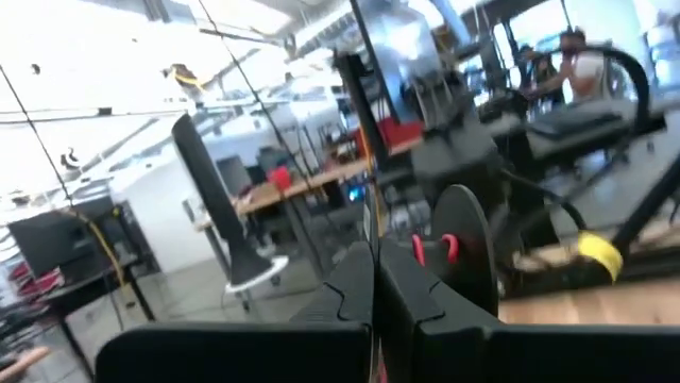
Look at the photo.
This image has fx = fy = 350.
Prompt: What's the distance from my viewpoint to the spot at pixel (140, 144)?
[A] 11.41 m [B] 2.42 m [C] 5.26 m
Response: [C] 5.26 m

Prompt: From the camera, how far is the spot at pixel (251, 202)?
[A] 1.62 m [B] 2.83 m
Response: [B] 2.83 m

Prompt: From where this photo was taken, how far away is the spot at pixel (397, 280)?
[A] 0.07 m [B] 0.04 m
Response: [A] 0.07 m

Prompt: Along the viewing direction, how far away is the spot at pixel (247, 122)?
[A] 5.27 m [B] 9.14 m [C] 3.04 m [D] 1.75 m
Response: [A] 5.27 m

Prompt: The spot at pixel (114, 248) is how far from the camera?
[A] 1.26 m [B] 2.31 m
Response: [B] 2.31 m

